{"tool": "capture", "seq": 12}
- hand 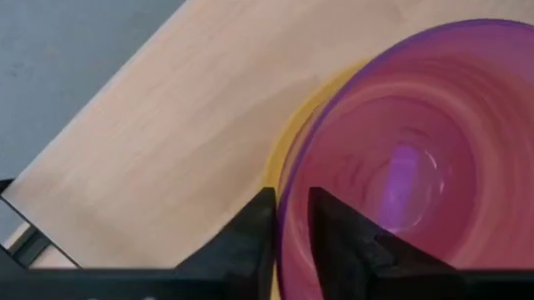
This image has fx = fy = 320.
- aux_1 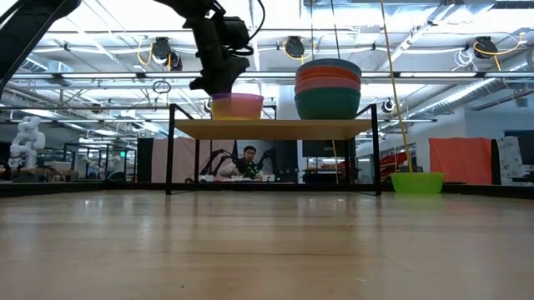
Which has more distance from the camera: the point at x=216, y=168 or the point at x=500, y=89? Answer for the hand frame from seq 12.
The point at x=216, y=168.
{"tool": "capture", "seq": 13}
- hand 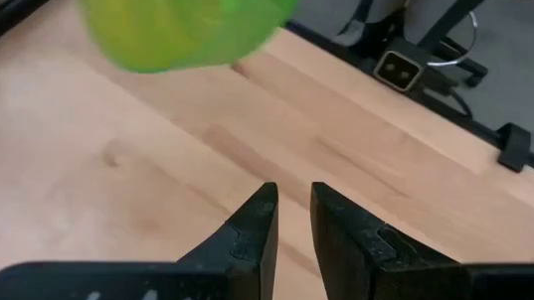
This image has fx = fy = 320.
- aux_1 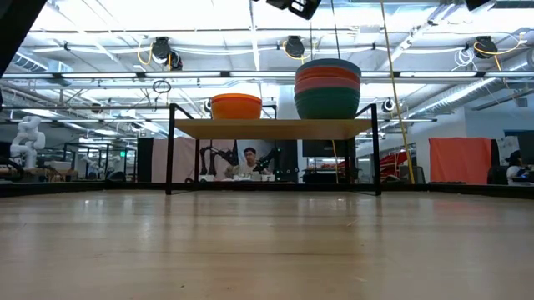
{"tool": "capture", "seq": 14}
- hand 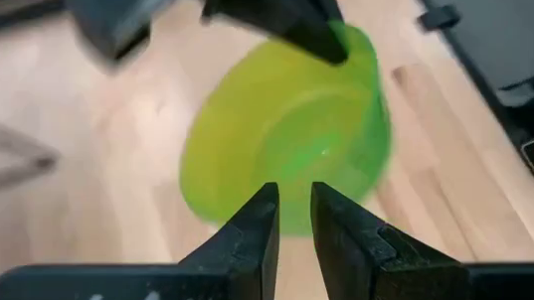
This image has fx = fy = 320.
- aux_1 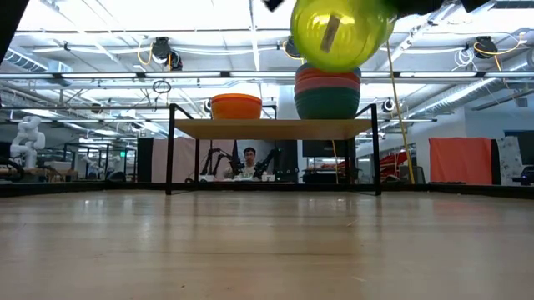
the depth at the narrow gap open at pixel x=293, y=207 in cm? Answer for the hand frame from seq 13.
32.5 cm.
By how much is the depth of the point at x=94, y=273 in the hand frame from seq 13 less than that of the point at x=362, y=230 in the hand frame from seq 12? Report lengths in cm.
3.7 cm.
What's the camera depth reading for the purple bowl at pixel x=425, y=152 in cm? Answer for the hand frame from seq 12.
13.5 cm.
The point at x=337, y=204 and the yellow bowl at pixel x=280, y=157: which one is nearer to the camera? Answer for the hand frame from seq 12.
The point at x=337, y=204.
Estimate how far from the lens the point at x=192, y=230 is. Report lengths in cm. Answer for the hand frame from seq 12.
15.5 cm.
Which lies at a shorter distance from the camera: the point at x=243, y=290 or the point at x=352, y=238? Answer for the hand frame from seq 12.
The point at x=243, y=290.
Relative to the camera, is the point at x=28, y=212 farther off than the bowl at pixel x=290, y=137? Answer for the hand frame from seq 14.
Yep.
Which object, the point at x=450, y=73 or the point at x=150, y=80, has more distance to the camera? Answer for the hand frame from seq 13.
The point at x=450, y=73.
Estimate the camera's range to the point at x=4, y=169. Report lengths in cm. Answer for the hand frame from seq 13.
32.6 cm.
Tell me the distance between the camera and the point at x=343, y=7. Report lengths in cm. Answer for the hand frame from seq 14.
45.0 cm.
